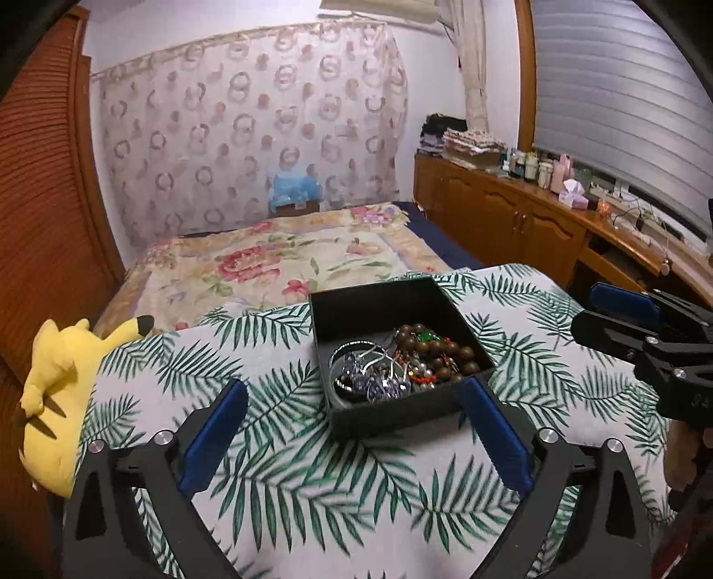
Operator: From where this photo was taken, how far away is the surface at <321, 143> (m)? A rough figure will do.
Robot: 1.74 m
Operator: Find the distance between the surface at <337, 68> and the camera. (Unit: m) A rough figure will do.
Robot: 1.41 m
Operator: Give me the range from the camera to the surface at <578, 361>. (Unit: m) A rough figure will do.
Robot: 0.24 m
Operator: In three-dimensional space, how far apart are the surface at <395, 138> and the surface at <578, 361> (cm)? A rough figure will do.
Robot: 208 cm
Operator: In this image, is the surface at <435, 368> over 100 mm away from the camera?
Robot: yes
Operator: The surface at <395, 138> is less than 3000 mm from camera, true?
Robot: yes
